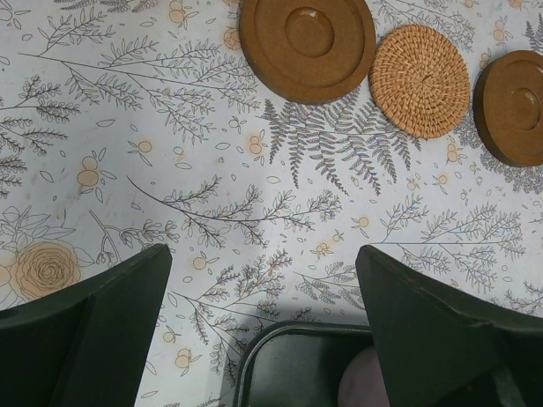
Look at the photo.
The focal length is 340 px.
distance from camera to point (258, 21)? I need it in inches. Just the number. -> 9.9
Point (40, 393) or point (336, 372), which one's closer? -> point (40, 393)
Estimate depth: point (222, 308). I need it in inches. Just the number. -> 9.7
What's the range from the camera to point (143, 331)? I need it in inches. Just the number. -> 4.6
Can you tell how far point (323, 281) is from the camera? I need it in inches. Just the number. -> 10.5
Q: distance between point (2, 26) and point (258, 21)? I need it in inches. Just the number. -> 6.5
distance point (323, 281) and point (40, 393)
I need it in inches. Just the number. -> 8.7
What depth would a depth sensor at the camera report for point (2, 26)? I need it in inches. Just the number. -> 8.5
